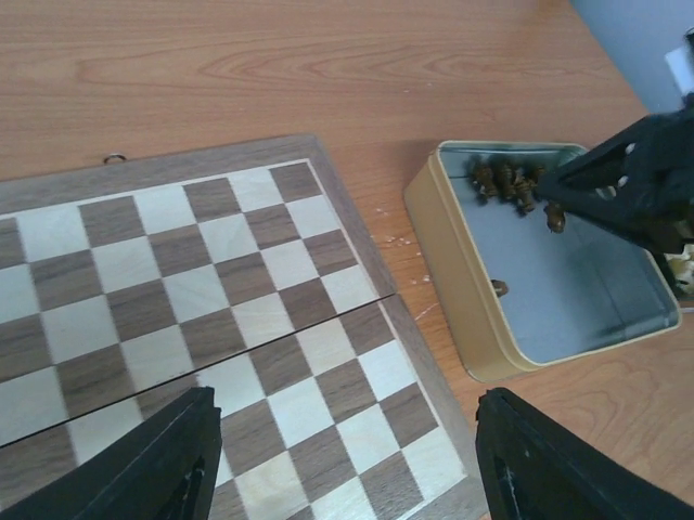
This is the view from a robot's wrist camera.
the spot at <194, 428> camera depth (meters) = 0.081
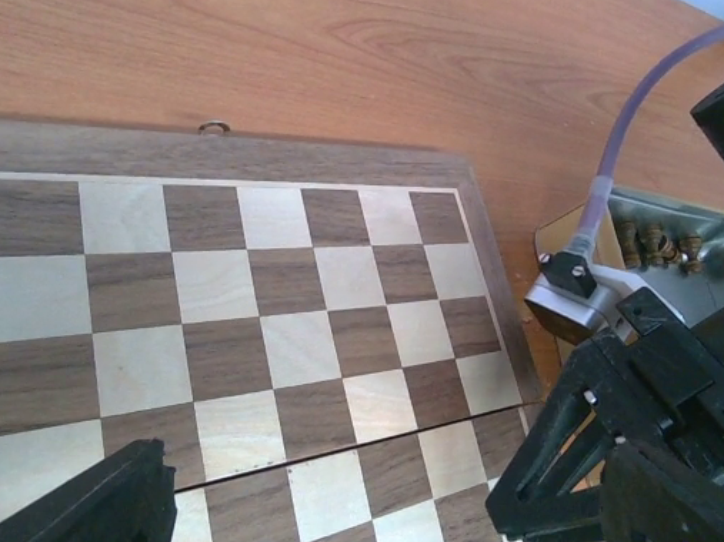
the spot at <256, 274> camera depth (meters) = 0.235
